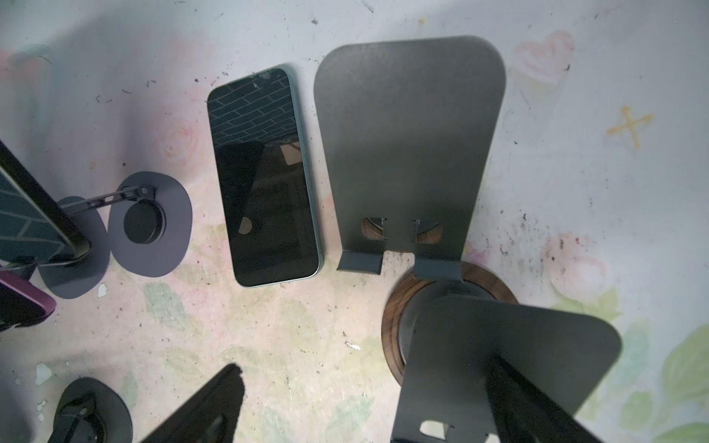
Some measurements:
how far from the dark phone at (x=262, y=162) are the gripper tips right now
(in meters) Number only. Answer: 0.156
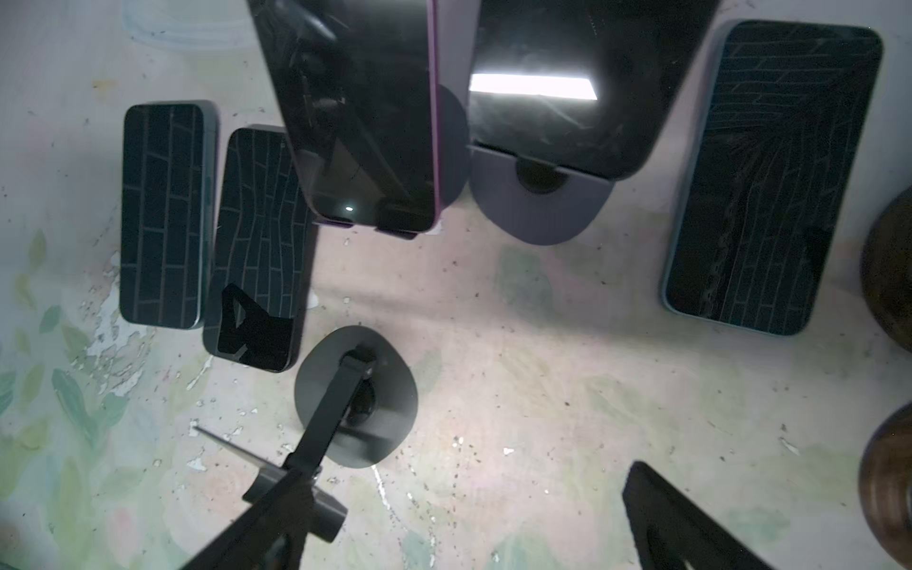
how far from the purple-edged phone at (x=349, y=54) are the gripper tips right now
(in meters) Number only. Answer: 0.148
